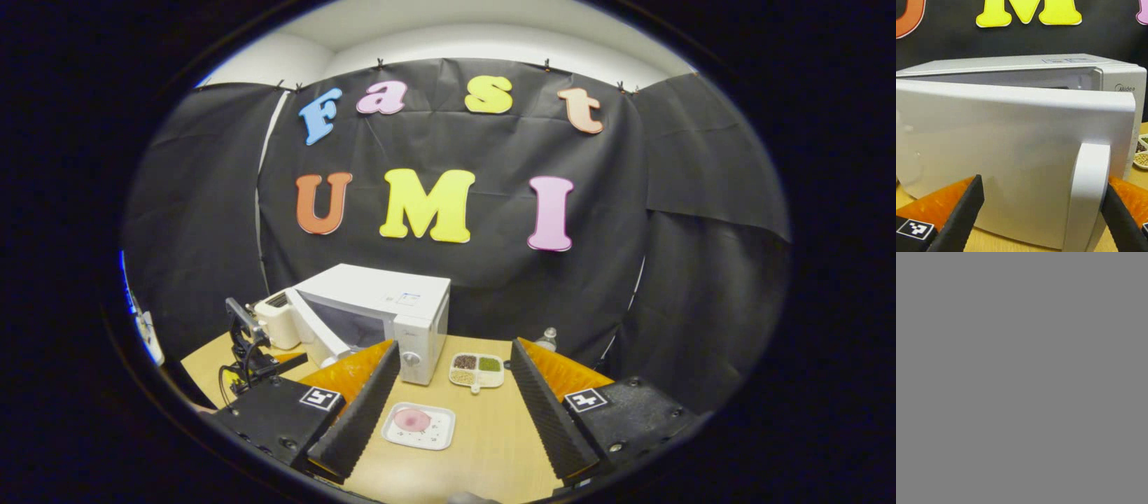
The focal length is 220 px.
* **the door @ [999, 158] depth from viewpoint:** 16.4 cm
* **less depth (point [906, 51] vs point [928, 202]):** Point [928, 202]
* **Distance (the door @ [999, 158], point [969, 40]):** 51.5 cm
